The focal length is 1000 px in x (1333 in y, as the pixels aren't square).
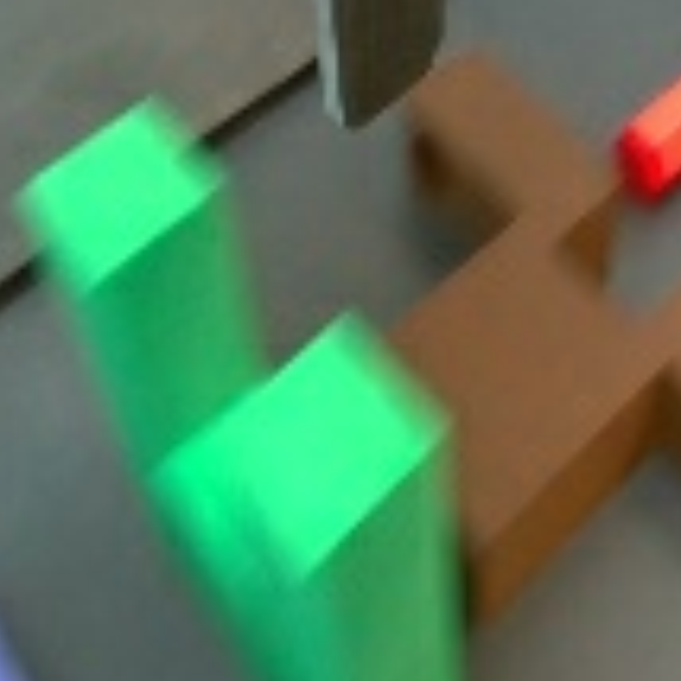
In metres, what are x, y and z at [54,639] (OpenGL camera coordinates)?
(-0.078, -0.062, -0.285)

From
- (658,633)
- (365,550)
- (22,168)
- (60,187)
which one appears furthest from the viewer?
(22,168)

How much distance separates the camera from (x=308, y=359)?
0.191 meters

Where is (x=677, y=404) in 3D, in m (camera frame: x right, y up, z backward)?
(0.095, -0.013, -0.271)

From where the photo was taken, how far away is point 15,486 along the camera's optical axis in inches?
12.40

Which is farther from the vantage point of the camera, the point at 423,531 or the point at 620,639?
the point at 620,639

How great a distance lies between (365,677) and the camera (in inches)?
7.75

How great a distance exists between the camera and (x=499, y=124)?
32.5 centimetres

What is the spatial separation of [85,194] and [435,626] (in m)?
0.100

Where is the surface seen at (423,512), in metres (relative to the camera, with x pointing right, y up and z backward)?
(0.015, -0.024, -0.183)

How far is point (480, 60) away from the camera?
343 mm

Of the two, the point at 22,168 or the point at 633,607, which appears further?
the point at 22,168

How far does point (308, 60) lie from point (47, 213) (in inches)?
7.56

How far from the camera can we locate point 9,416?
32.9cm

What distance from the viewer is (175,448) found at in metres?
0.243

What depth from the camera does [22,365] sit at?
0.340 meters

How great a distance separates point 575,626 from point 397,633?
0.280 feet

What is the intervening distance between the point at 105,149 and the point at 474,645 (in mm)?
131

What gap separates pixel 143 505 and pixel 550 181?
14.3 centimetres

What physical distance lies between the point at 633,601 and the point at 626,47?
7.49 inches

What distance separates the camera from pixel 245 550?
222 mm

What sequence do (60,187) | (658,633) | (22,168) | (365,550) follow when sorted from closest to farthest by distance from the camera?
(365,550), (60,187), (658,633), (22,168)

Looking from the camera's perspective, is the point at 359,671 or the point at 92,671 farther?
the point at 92,671
